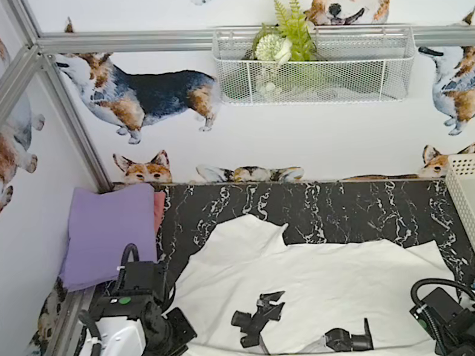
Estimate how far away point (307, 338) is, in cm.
94.6
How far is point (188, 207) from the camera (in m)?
1.192
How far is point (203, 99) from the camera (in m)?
1.078
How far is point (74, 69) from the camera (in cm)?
100.6
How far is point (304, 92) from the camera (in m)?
0.920
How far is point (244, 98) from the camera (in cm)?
91.5
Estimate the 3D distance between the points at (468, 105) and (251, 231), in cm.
61.9
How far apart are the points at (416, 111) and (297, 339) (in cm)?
62.4
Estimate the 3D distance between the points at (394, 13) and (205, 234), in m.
0.665
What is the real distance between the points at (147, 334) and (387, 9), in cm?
77.0
